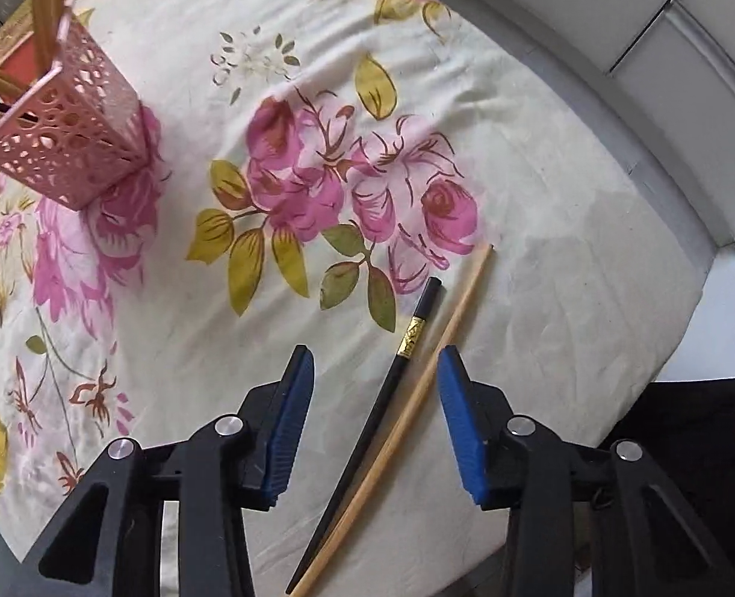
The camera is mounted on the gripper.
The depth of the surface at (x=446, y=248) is 18.4 centimetres.
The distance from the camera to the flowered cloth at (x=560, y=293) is 18.1 centimetres.
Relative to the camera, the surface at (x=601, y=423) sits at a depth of 17.2 centimetres.
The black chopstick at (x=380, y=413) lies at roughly 17.4 centimetres from the camera.
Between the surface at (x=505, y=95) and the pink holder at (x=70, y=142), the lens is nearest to the pink holder at (x=70, y=142).
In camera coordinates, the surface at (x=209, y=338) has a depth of 18.0 centimetres.
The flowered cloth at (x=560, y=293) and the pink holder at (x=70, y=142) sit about 27.7 centimetres from each other.
